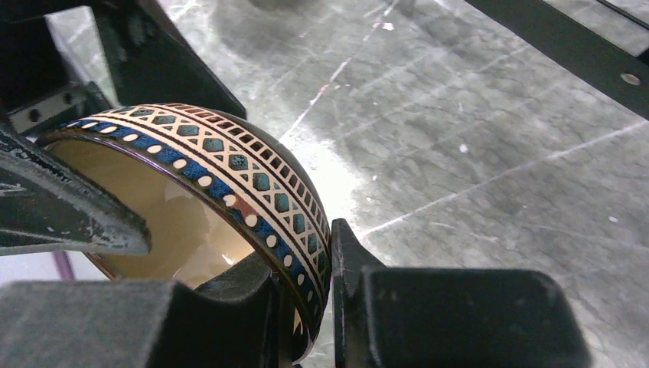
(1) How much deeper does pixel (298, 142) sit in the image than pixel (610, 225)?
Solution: About 0.087 metres.
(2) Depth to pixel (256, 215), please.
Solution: About 0.084 metres.
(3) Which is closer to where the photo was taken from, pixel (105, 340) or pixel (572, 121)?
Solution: Pixel (105, 340).
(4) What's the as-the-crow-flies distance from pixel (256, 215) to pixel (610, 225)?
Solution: About 0.227 metres.
